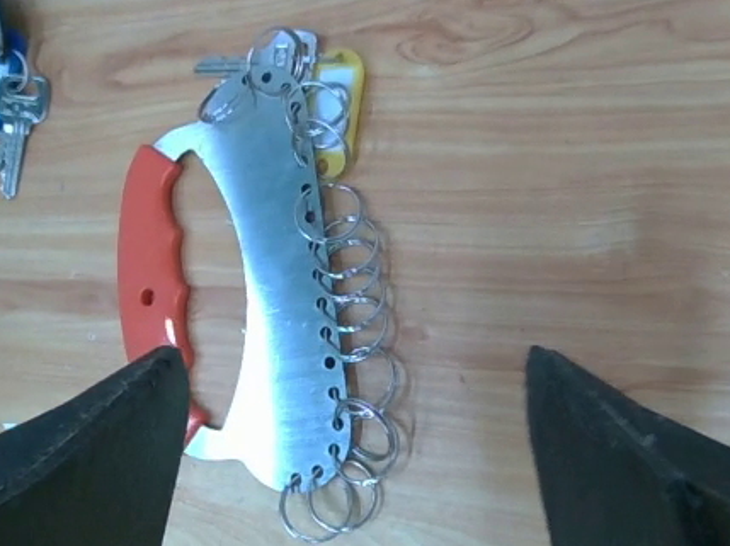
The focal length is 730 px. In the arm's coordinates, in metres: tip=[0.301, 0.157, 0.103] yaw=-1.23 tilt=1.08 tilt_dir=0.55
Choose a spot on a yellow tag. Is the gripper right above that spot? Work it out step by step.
Yellow tag: pixel (339, 63)
Spot straight below the gripper: (450, 374)
Error right in the picture ≈ -0.035 m
Error up in the picture ≈ 0.110 m
Picture right, in the arm's axes = (cos(yaw), sin(yaw)) = (cos(-1.23), sin(-1.23)) = (0.334, -0.942)
Picture up, in the arm's axes = (-sin(yaw), cos(yaw)) = (0.942, 0.334)
Move = error right × picture right + error up × picture up = -0.035 × (0.334, -0.942) + 0.110 × (0.942, 0.334) = (0.092, 0.070) m
New position = tip + move = (0.301, 0.157) + (0.092, 0.070) = (0.393, 0.227) m
Length of the move = √(0.092² + 0.070²) = 0.116 m
Lined up (within 0.02 m)? 0.116 ≥ 0.02, so no
